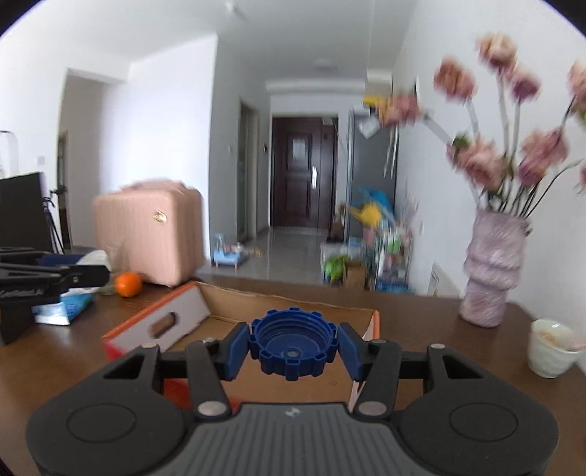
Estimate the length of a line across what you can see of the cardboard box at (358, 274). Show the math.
Actual size: about 19.5 cm
Opposite edges: (344, 273), (366, 275)
Size in the image = sqrt((366 - 344)^2 + (275 - 273)^2) = 22 px
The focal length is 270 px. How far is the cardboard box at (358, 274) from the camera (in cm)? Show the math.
Distance from the camera = focal length * actual size / size in the image = 270 * 19.5 / 22 = 239.3 cm
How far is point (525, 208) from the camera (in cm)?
37.2
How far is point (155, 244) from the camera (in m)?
0.57
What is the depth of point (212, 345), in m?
0.10
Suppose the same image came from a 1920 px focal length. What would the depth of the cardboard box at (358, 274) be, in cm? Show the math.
Distance from the camera = focal length * actual size / size in the image = 1920 * 19.5 / 22 = 1701.8 cm
